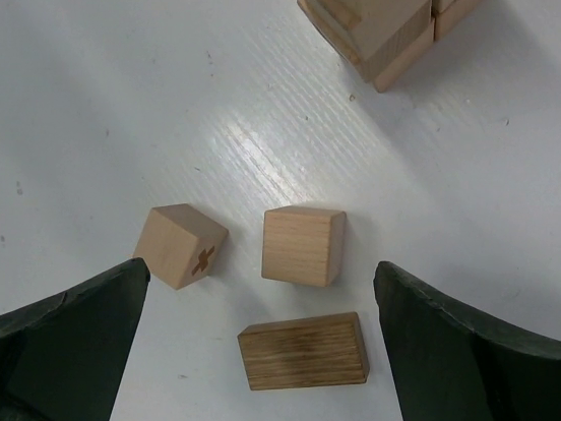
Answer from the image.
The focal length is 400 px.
* **the pale cube at (181, 244) / the spot at pixel (499, 173) distance:** 142 mm
* **sensor-to-pale cube at (181, 244) distance:** 187 mm
* **measured depth of the spot at pixel (399, 281):** 120 mm
